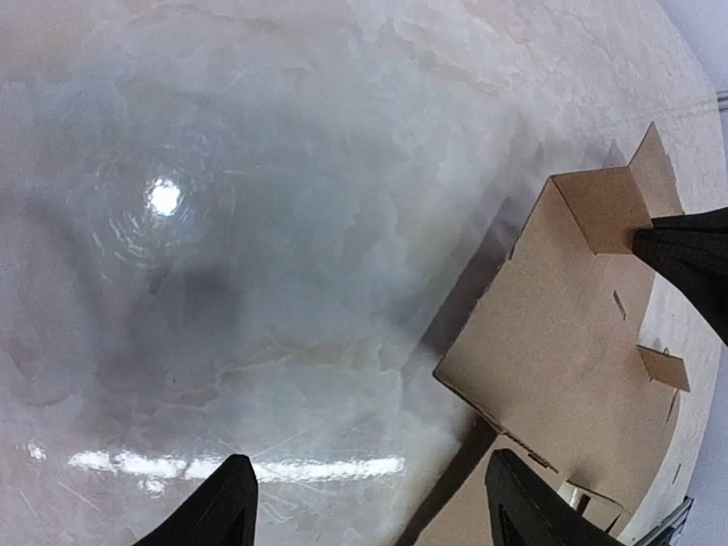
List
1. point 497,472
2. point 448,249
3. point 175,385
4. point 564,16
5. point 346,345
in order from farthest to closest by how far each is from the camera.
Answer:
1. point 564,16
2. point 448,249
3. point 346,345
4. point 175,385
5. point 497,472

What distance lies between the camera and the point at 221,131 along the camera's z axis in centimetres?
13.3

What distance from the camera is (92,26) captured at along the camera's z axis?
4.18 inches

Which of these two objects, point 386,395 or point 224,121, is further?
point 386,395

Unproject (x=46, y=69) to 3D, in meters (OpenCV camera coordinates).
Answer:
(-0.116, -0.074, 0.100)

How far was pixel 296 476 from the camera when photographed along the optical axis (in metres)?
0.148

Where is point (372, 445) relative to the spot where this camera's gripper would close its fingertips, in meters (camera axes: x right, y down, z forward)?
(0.002, 0.024, 0.069)

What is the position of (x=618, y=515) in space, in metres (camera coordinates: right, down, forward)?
(0.257, 0.246, 0.300)

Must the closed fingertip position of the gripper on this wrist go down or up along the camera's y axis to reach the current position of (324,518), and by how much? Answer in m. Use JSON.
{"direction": "down", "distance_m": 0.056}

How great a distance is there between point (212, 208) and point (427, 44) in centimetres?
12.8

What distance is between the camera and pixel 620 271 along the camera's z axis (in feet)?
0.723

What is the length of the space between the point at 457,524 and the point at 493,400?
0.076 meters

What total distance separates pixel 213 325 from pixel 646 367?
1.038 ft

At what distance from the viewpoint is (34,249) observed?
0.340 ft

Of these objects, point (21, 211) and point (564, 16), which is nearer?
point (21, 211)

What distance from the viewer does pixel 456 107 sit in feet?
0.592

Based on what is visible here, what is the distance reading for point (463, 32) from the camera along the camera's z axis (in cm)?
18.3

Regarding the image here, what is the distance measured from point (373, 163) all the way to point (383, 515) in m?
0.160

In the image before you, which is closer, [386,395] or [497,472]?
[497,472]

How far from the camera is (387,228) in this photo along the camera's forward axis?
16.4 centimetres

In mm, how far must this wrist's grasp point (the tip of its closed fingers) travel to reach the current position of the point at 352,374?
65

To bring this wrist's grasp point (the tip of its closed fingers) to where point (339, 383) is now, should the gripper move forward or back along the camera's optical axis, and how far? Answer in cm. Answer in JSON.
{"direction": "forward", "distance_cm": 6.2}

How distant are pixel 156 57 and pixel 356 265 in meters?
0.113

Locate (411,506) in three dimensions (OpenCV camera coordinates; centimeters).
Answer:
(2.3, 11.5, 17.4)

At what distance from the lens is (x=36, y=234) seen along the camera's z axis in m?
0.104

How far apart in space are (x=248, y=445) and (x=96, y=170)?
114mm

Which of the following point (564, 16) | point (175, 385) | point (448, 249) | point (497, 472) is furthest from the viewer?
point (564, 16)
